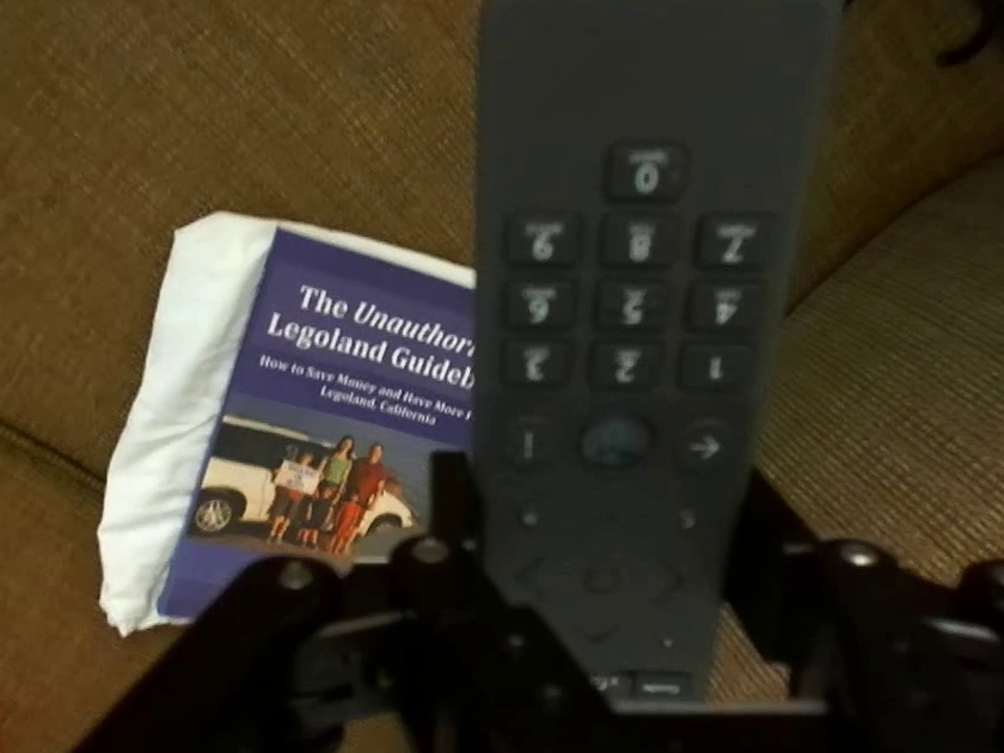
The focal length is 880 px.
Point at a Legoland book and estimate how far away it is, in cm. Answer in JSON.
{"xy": [347, 403], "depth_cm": 45.9}
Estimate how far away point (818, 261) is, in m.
0.505
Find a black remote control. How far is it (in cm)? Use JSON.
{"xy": [649, 80], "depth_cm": 11.8}
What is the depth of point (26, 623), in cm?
49.3
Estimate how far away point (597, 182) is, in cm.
12.4
